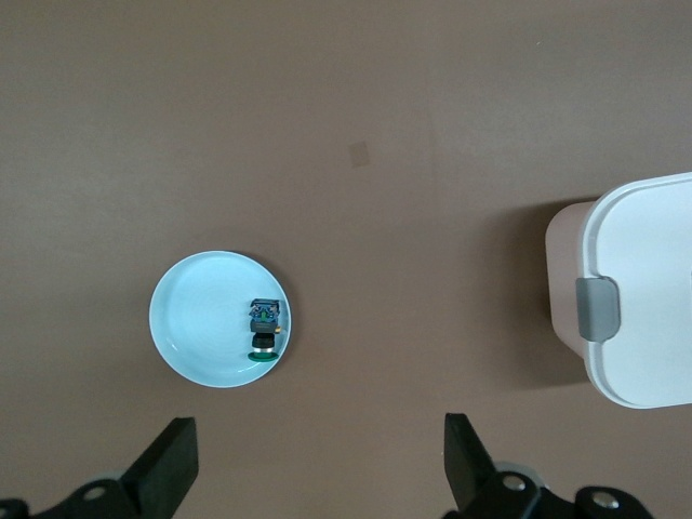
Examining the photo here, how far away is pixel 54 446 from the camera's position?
1.921 feet

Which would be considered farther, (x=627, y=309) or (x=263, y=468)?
(x=263, y=468)

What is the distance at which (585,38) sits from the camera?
52.0 centimetres

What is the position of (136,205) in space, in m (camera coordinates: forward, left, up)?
(0.541, 0.276, 0.076)

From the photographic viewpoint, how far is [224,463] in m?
0.593

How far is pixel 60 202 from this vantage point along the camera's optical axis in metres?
0.539

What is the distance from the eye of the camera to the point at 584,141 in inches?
21.17

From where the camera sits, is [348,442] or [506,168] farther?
[348,442]

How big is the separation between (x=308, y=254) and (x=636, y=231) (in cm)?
36.5

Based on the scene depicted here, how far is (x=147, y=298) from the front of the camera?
1.832 ft

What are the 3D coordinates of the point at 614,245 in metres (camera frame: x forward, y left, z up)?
(0.407, -0.260, 0.018)

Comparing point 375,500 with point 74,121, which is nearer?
point 74,121

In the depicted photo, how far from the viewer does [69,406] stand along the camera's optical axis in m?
0.578

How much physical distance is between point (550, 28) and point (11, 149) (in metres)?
0.698

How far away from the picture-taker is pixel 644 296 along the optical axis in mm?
415

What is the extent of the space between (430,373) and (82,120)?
562 mm

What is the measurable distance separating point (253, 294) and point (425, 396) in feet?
0.902

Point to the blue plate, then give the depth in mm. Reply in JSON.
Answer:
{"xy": [195, 314], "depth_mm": 559}
